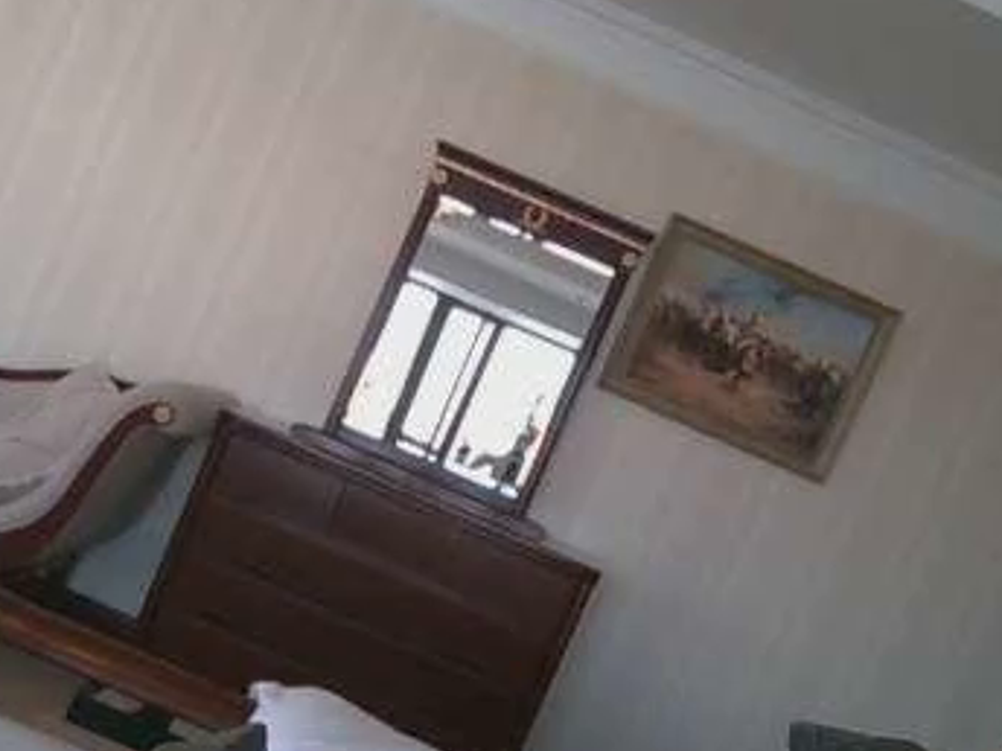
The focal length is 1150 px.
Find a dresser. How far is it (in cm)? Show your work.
Location: (324, 571)
Edge pixels: (178, 524), (550, 675)
Size in pixels = √((550 - 178)² + (675 - 524)²) = 401 px
Actual size ≈ 114.1 cm
Distance from the camera = focal length · actual size / size in pixels = 1150 · 114.1 / 401 = 327.2 cm
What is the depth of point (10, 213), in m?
3.663
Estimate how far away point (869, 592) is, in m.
3.750
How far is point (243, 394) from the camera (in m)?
3.705
